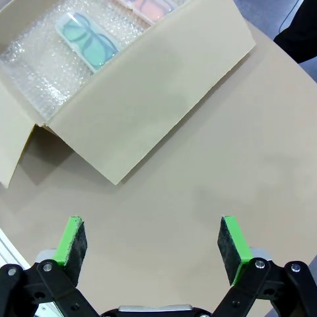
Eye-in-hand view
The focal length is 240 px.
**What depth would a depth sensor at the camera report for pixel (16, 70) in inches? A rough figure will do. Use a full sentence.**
Along the camera's viewing axis, pixel (16, 70) is 14 in out.

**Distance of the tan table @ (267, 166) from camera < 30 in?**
yes

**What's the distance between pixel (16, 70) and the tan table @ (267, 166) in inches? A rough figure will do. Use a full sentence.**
Going straight from pixel (16, 70) to the tan table @ (267, 166) covers 18 in.

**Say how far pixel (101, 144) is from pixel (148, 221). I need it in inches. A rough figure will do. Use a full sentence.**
Going straight from pixel (101, 144) to pixel (148, 221) covers 5 in.

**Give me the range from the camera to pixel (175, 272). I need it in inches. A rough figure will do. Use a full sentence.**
Seen from the camera, pixel (175, 272) lies at a depth of 13 in.

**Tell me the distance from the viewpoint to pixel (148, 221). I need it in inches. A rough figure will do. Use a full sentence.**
In this image, the depth of pixel (148, 221) is roughly 13 in.

